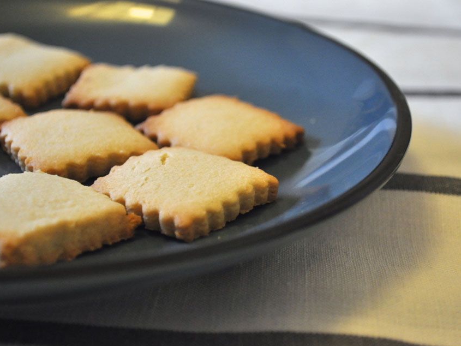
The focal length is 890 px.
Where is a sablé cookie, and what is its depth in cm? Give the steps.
Location: (187, 190)
Edges: (92, 186), (275, 193)
Span in the image = √((275 - 92)² + (193 - 186)²) = 183 px
Real span ≈ 6.0 cm
Distance = focal length × real span / span in the image = 890 × 6.0 / 183 = 29.2 cm
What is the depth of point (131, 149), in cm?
32.6
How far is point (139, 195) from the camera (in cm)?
28.9
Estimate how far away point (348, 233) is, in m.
0.302
